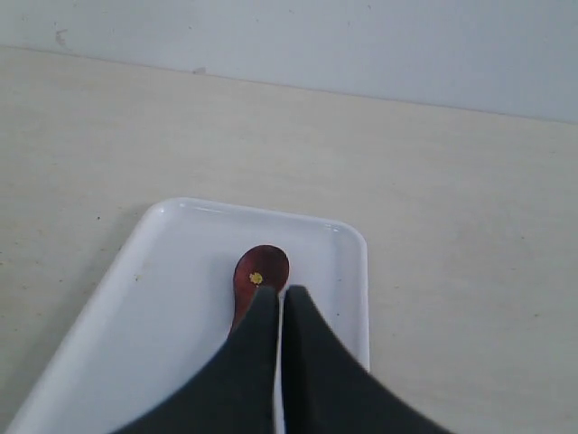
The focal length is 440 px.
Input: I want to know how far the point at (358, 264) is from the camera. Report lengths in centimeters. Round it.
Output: Roughly 37 centimeters.
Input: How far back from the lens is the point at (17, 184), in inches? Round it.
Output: Roughly 17 inches.
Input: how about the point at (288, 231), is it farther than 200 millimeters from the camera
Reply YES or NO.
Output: YES.
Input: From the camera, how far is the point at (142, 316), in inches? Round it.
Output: Roughly 13 inches.
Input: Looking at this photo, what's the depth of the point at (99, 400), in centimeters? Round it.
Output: Roughly 27 centimeters.
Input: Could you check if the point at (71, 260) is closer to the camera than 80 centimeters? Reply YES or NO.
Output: YES.
